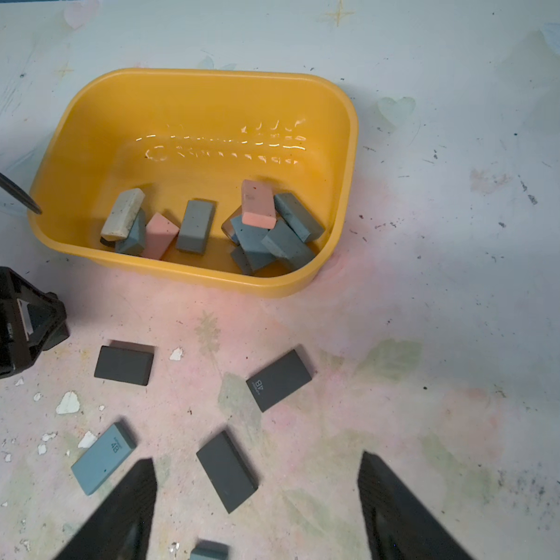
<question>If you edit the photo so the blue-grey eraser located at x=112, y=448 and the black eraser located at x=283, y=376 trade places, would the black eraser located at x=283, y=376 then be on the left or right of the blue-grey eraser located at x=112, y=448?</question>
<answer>Left.</answer>
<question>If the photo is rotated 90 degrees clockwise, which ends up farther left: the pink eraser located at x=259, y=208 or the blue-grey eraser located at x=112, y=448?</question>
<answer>The blue-grey eraser.</answer>
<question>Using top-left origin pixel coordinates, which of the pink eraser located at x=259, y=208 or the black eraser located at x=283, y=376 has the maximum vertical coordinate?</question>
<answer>The black eraser.</answer>
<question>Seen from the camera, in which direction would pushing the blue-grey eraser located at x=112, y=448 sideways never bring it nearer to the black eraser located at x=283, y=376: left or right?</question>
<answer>Left.</answer>
